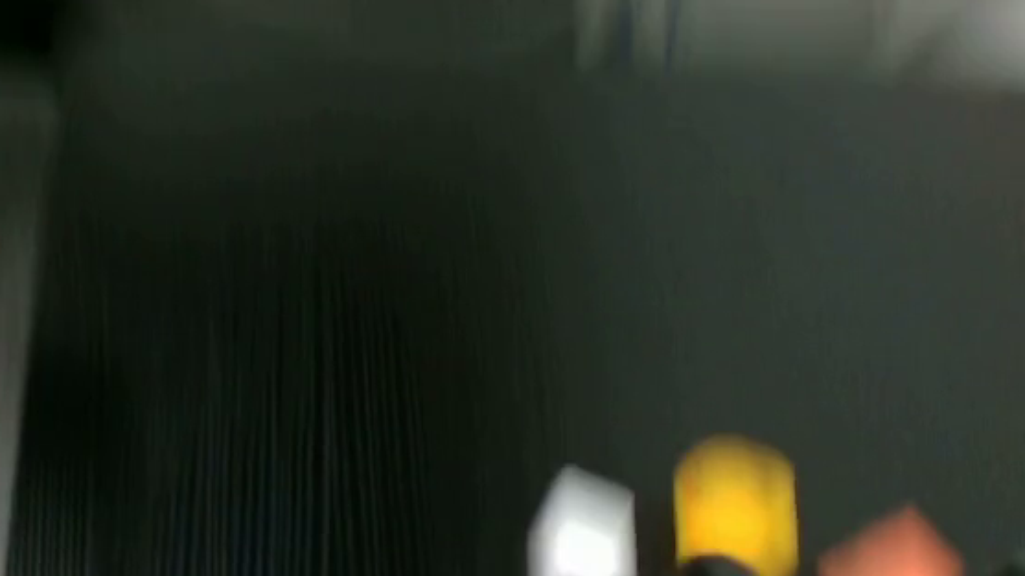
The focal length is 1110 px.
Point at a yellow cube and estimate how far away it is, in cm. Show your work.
Pixel: (733, 483)
Opposite edges: (676, 516), (795, 516)
Span in pixels = 795 - 676 = 119 px
Physical span: about 5.9 cm
Distance from the camera = focal length * physical span / span in pixels = 1110 * 5.9 / 119 = 55.0 cm
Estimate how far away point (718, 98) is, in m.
0.63
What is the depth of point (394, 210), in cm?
57.7
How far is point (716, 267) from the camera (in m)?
0.58
